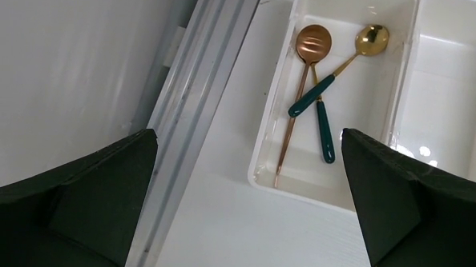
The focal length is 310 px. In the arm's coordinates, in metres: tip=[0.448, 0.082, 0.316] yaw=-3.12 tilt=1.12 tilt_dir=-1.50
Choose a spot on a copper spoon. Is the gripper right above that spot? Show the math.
Copper spoon: pixel (312, 45)
Where the gripper would land: (274, 160)
Offset right in the picture ~ 0.055 m
Offset up in the picture ~ 0.153 m
Picture right, in the arm's axes = (cos(yaw), sin(yaw)) = (cos(-3.12), sin(-3.12)) = (-1.000, -0.022)
Picture up, in the arm's axes = (-sin(yaw), cos(yaw)) = (0.022, -1.000)
Move = offset right * picture right + offset up * picture up = 0.055 * (-1.000, -0.022) + 0.153 * (0.022, -1.000) = (-0.052, -0.154) m
Target = tip + move = (0.448, 0.082) + (-0.052, -0.154) = (0.396, -0.072) m
Distance to move = sqrt((-0.052)**2 + (-0.154)**2) = 0.163 m
Lined up (within 0.02 m)? 0.163 >= 0.02, so no
